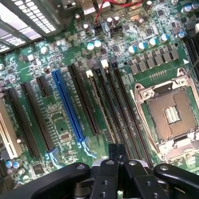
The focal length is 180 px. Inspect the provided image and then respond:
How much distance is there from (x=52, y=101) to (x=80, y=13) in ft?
0.371

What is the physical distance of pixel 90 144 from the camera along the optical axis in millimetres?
231

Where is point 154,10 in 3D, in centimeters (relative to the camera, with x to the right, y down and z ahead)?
(6.7, -10.9, 21.9)

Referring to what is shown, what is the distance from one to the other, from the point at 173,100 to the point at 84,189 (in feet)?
0.540

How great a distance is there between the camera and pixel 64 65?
22.7 centimetres

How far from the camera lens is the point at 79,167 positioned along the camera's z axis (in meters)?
0.106

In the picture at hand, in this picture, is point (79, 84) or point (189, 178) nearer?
point (189, 178)

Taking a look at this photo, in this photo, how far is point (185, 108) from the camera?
0.223 metres

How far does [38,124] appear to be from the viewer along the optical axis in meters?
0.223

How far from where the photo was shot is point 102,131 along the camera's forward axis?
0.752 ft

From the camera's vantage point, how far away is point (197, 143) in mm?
219

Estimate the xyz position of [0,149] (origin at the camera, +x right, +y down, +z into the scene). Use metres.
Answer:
(-0.126, 0.063, 0.233)

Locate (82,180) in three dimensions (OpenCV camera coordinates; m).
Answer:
(-0.009, 0.045, 0.101)

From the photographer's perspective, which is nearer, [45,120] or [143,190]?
[143,190]

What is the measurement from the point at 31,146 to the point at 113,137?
101 mm

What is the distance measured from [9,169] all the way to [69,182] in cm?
16.6

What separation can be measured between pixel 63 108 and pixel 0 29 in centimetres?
10.9

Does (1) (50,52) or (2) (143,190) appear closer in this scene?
(2) (143,190)

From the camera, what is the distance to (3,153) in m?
0.230

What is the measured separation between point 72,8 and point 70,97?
0.345 ft

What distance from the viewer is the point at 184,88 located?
22.0 centimetres
